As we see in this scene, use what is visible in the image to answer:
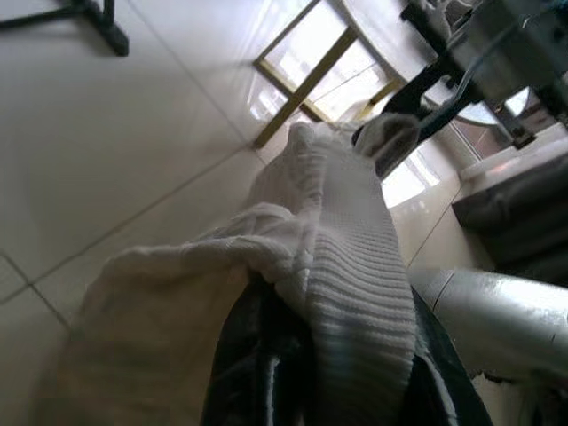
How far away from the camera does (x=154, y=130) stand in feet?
2.73

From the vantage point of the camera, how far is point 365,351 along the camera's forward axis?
0.192 ft

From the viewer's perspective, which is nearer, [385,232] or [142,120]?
[385,232]

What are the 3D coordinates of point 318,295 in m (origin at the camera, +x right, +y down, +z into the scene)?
(0.006, 0.014, 0.062)

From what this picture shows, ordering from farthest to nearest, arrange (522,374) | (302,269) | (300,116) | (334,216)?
(300,116), (522,374), (334,216), (302,269)

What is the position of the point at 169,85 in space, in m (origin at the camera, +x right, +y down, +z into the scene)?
(-0.288, -0.319, 0.875)

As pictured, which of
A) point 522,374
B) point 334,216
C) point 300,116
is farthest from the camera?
point 300,116

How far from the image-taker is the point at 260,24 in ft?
3.56

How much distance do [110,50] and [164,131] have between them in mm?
237

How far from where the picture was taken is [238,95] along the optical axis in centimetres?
95.1

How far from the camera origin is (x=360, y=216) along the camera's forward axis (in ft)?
0.29

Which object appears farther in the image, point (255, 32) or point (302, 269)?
point (255, 32)

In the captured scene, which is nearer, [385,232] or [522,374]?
[385,232]

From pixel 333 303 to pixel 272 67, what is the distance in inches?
43.24

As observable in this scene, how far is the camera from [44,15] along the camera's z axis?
80.1 cm

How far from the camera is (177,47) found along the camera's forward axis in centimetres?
92.6

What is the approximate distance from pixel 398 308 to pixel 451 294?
0.992 ft

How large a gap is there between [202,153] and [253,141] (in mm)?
143

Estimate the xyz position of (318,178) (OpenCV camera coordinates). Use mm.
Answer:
(10, -11, 108)

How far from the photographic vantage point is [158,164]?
0.81 metres

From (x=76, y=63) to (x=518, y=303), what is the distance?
3.097 feet

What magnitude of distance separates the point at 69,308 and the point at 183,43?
27.58 inches

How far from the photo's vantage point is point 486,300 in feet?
1.01
